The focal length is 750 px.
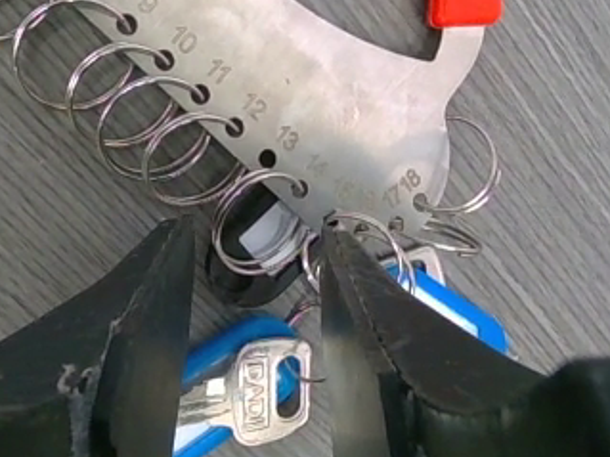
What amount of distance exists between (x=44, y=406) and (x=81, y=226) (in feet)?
0.318

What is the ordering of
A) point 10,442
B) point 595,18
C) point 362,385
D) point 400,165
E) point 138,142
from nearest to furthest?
point 10,442 → point 362,385 → point 138,142 → point 400,165 → point 595,18

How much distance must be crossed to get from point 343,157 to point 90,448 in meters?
0.110

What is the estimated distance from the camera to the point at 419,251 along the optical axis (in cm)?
18.7

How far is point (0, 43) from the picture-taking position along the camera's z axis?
0.138 meters

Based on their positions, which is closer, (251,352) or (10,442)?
(10,442)

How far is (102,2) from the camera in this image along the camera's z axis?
14.3 cm

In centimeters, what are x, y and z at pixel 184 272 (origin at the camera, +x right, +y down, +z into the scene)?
(-2.2, 0.8, 13.5)

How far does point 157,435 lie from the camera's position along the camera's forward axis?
0.349 ft

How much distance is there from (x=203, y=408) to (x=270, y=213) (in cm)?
4.5

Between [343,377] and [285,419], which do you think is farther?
[285,419]

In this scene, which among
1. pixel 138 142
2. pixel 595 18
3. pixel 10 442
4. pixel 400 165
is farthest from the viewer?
pixel 595 18

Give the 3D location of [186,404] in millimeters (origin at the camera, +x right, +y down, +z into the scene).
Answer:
(-26, 38, 166)

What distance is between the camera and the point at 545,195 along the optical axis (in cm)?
20.8

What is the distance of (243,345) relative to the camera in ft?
0.553

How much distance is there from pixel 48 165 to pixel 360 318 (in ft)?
0.259

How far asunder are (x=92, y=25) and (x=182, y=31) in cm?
1.8

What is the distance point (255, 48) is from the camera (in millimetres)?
157

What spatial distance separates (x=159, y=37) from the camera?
0.149 m

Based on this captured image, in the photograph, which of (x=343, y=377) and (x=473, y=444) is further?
(x=343, y=377)

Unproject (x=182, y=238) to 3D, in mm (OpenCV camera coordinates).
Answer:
(-23, 2, 141)

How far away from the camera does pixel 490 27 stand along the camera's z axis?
0.191 meters

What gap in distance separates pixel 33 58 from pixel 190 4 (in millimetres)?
33
